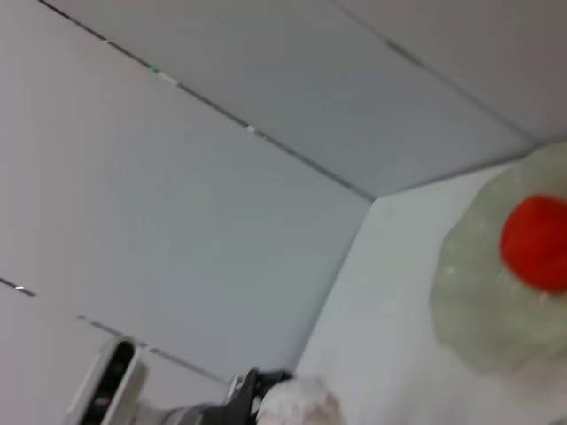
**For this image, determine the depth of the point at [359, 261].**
approximately 88.0cm

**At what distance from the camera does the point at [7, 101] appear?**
approximately 81.6cm

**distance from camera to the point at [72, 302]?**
approximately 83.0cm

